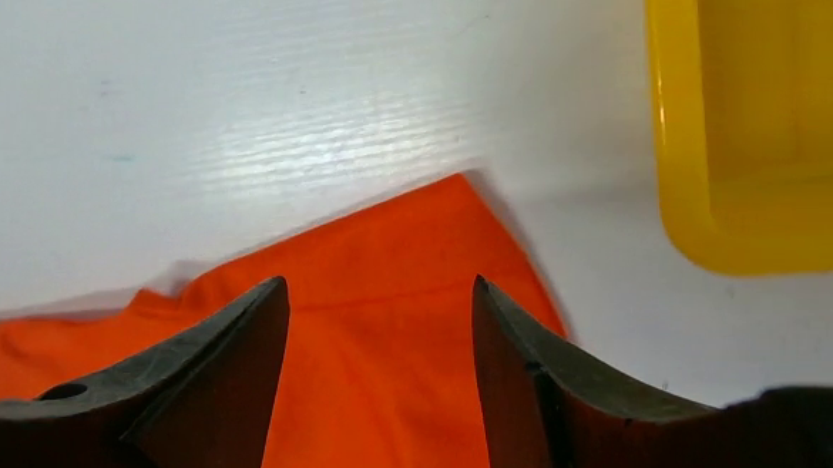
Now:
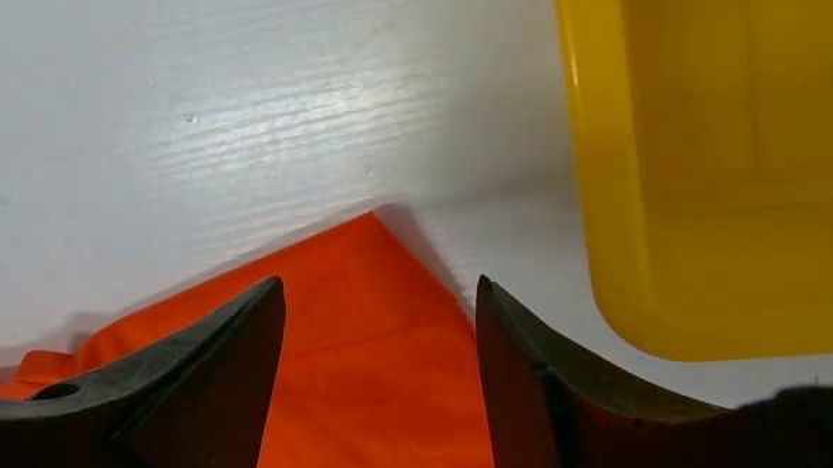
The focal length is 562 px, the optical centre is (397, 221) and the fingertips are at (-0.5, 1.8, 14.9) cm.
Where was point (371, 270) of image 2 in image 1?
[456, 224]
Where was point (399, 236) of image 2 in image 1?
[482, 195]
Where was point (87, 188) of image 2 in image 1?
[206, 149]
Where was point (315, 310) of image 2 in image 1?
[402, 258]
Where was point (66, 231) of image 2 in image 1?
[182, 186]
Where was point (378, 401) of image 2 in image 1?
[450, 343]
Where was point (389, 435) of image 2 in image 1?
[458, 374]
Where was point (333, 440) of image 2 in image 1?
[407, 376]
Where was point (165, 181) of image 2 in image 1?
[276, 144]
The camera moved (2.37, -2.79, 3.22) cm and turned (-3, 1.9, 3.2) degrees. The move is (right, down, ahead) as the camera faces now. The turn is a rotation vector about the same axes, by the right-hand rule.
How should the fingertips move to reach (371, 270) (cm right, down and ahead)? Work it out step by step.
Match in image 1: (456, 224)
Lens distortion: small
Corrected for the turn = (456, 224) rotated by (3, -1.9, -3.2) degrees = (437, 192)
Shift in y = 192 - 270 = -78 px
Pixels from centre = 192 - 221 = -29 px
Depth = (focal length × move down - pixels from centre × move ahead) / shift = (562 × (-2.79) - (-29) × 3.22) / (-78) = (-1567.98 - (-93.38)) / (-78) = -1474.6 / (-78) = 18.9 cm
Right of the camera = (x - centre x) × depth / focal length = (371 - 397) × 18.9 / 562 = -0.9 cm
Down from the camera = (y - centre y) × depth / focal length = (270 - 221) × 18.9 / 562 = 1.6 cm
Offset = (right, down, depth) - fingertips = (-0.9, 1.6, 18.9) - (-0.5, 1.8, 14.9) = (-0.4, -0.2, 4.0) cm
Would the fingertips close on that exact spot? no
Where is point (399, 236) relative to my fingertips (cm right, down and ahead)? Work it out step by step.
Match in image 1: (482, 195)
Lens distortion: small
Corrected for the turn = (482, 195) rotated by (3, -1.9, -3.2) degrees = (461, 161)
Shift in y = 161 - 236 = -75 px
Pixels from centre = 161 - 221 = -60 px
Depth = (focal length × move down - pixels from centre × move ahead) / shift = (562 × (-2.79) - (-60) × 3.22) / (-75) = (-1567.98 - (-193.2)) / (-75) = -1374.78 / (-75) = 18.3 cm
Right of the camera = (x - centre x) × depth / focal length = (399 - 397) × 18.3 / 562 = 0.1 cm
Down from the camera = (y - centre y) × depth / focal length = (236 - 221) × 18.3 / 562 = 0.5 cm
Offset = (right, down, depth) - fingertips = (0.1, 0.5, 18.3) - (-0.5, 1.8, 14.9) = (0.6, -1.3, 3.4) cm
Would the fingertips close on that exact spot? no
